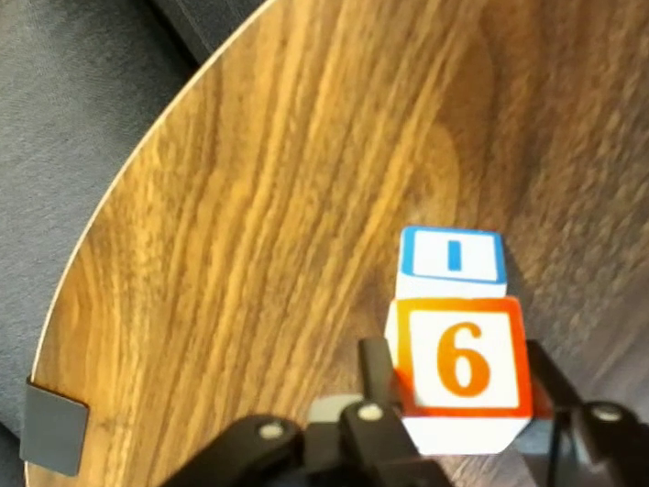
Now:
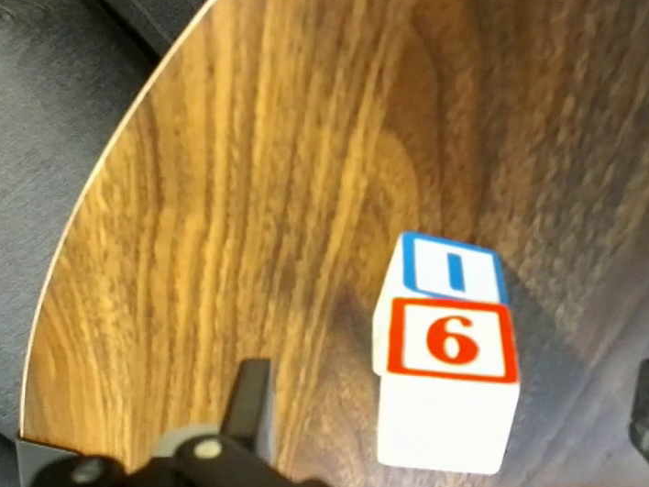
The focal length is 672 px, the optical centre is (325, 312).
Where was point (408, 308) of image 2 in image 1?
moved
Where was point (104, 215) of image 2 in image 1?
[155, 169]
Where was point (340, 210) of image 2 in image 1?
[382, 194]
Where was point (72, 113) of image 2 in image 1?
[97, 91]
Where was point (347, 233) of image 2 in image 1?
[386, 217]
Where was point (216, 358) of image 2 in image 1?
[238, 325]
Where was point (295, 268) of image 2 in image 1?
[330, 245]
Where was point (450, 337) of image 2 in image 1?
moved
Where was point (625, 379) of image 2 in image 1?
[626, 394]
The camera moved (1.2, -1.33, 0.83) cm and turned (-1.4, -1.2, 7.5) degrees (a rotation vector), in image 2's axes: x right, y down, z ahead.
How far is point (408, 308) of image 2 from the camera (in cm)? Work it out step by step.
In image 1: it moved, so can't triangulate
Depth by eye ≈ 16.6 cm
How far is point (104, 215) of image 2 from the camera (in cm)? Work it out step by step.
In image 1: (155, 169)
Lens distortion: small
Without the rotation = (155, 169) rotated by (1.4, 1.2, -7.5) degrees = (151, 175)
Parallax in x = 151 − 104 = 47 px
Pixels from centre = 151 − 325 = -174 px
Depth = (focal length × move right − pixels from centre × move ahead) / parallax = (672 × 1.2 − (-174) × 0.83) / 47 = (806.4 − (-144.42)) / 47 = 950.82 / 47 = 20.2 cm
